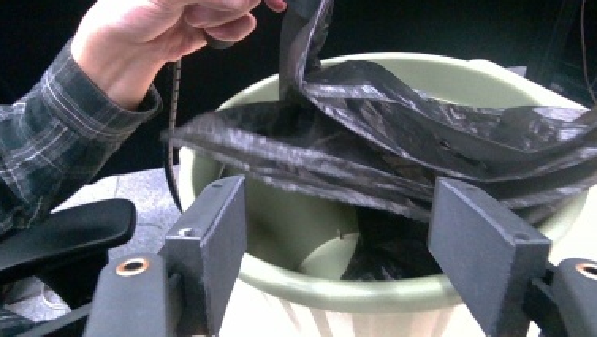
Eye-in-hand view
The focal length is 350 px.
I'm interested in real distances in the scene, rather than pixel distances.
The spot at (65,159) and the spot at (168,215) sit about 46.0 in from each other.
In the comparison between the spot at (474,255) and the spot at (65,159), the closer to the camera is the spot at (474,255).
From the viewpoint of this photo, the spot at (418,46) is 53.3 in away.
